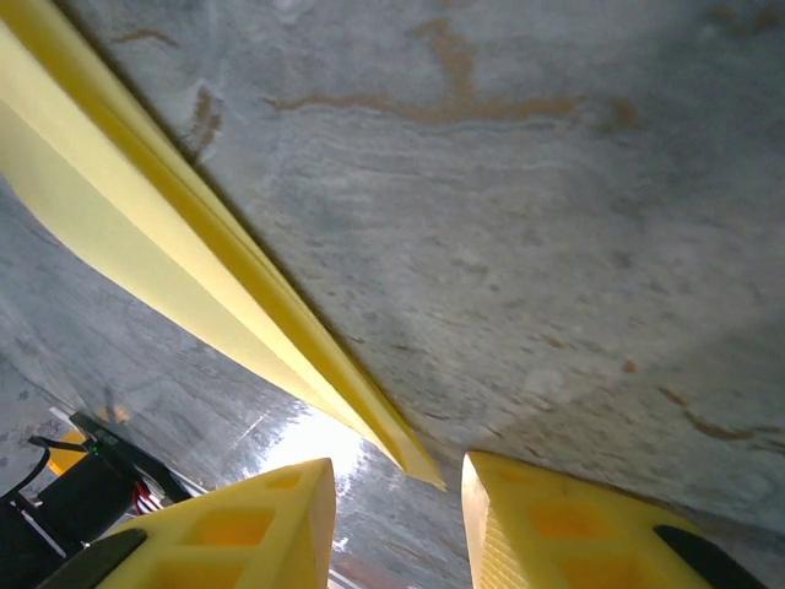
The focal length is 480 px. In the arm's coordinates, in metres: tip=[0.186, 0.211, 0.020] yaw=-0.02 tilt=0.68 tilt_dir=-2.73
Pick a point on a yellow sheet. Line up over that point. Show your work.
Yellow sheet: at (88, 160)
Going straight down, the gripper lands at: (423, 444)
Error right in the picture: about -0.083 m
Error up in the picture: about 0.044 m
Picture right, in the arm's axes = (cos(yaw), sin(yaw)) = (cos(-0.02), sin(-0.02)) = (1.000, -0.020)
Picture up, in the arm's axes = (-sin(yaw), cos(yaw)) = (0.020, 1.000)
Move = error right * picture right + error up * picture up = -0.083 * (1.000, -0.020) + 0.044 * (0.020, 1.000) = (-0.082, 0.046) m
New position = tip + move = (0.186, 0.211) + (-0.082, 0.046) = (0.104, 0.257) m
Length of the move = sqrt((-0.082)^2 + 0.046^2) = 0.094 m
Lined up already (within 0.02 m)? 0.094 >= 0.02, so no
